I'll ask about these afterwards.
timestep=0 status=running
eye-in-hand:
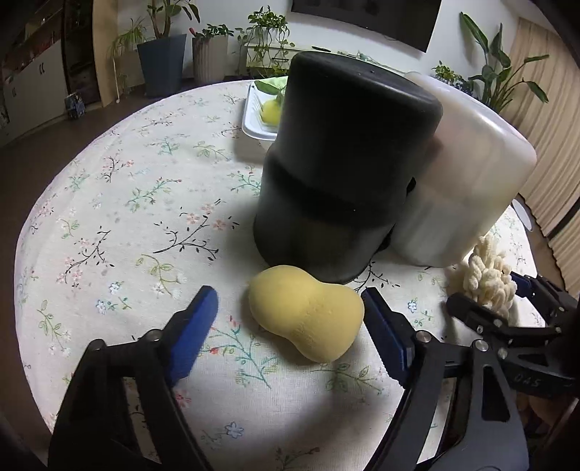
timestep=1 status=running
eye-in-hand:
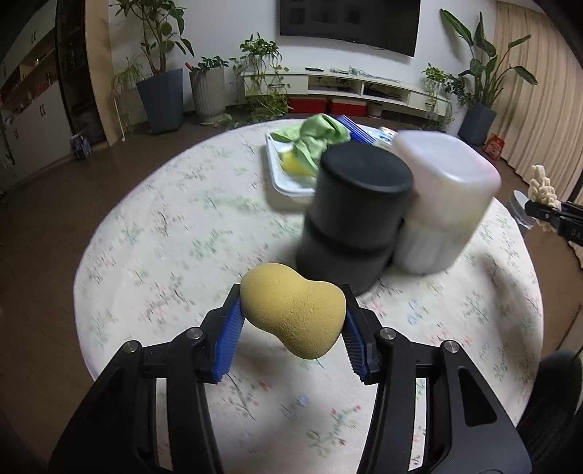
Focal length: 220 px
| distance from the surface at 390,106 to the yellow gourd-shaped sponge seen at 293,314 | 247.1 centimetres. |
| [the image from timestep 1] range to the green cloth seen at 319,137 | 28.1 centimetres. |
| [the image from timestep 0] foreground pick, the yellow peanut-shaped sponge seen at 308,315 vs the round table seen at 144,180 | The yellow peanut-shaped sponge. |
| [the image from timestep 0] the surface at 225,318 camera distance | 11.3 centimetres. |
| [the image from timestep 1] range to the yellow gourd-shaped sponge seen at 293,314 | 9.0 centimetres. |
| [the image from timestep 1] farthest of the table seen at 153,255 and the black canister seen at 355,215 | The table. |
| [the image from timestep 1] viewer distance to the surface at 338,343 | 16.6 centimetres. |
